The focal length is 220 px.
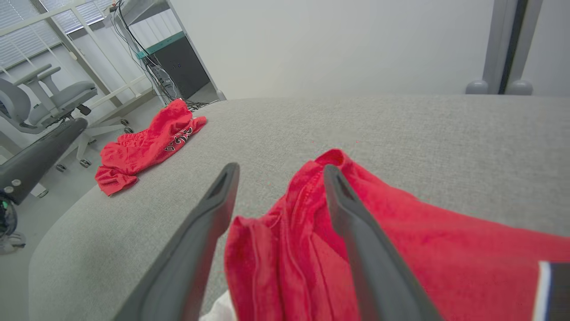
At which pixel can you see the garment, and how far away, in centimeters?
[423, 232], 12.9 centimeters

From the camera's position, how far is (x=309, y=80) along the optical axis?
0.73 metres

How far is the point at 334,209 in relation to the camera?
85mm

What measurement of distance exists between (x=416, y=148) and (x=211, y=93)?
2076 millimetres

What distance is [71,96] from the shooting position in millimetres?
1887

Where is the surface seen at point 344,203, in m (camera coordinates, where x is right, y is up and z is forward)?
(0.023, -0.017, 0.081)

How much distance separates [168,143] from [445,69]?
60.2 centimetres

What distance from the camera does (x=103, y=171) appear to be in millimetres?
357

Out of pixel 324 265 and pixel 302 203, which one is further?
pixel 302 203

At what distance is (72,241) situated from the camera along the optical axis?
297mm

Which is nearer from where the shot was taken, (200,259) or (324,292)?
(200,259)

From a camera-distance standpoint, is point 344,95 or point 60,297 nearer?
point 60,297

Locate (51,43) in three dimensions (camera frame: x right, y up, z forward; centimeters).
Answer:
(-283.5, 141.7, 248.5)

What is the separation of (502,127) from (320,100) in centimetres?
24.7

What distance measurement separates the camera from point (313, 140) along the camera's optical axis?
0.27 meters

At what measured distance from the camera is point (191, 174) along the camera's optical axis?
30.2cm

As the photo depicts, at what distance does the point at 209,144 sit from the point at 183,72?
2.10 meters

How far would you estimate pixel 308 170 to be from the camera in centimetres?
17.9
